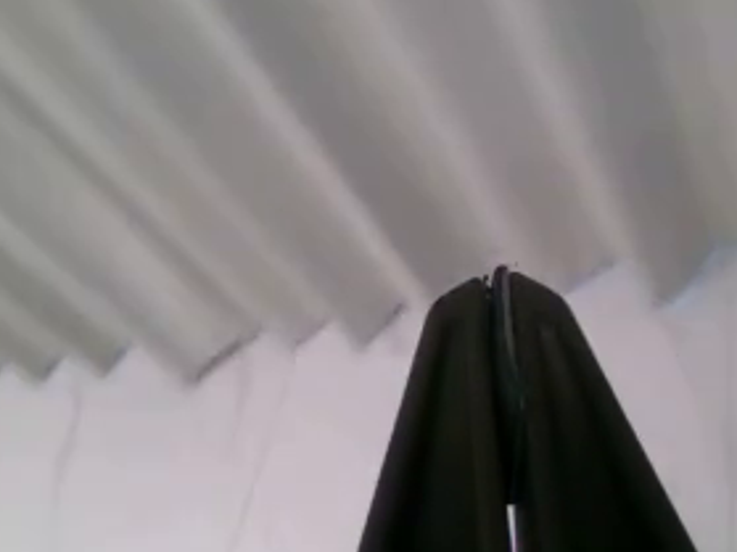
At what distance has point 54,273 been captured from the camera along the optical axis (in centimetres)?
151.4

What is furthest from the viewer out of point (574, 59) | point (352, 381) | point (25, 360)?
point (25, 360)

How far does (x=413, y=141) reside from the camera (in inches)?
49.47

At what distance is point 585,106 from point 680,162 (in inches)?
7.61

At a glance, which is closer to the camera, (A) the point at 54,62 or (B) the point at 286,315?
(A) the point at 54,62

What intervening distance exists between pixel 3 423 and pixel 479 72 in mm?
1361

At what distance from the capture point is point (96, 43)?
44.95 inches

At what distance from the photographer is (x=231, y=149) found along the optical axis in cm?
126.9

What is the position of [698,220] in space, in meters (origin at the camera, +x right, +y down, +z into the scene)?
(0.497, -0.083, 1.263)

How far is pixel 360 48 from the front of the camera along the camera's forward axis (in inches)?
45.20

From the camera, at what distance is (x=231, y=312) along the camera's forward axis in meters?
1.615

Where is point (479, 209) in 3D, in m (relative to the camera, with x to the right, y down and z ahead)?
(0.173, -0.099, 1.313)

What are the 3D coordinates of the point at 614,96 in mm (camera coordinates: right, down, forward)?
(319, -231, 1102)

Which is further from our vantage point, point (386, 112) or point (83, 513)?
point (83, 513)

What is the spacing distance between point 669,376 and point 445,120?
49.4 cm

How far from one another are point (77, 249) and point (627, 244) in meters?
0.914

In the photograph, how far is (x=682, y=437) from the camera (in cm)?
115.7

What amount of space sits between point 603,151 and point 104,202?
2.605ft

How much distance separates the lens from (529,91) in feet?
3.728

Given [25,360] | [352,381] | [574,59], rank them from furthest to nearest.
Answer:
[25,360]
[352,381]
[574,59]

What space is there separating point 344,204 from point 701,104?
522 millimetres

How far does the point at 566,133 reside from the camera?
3.803ft
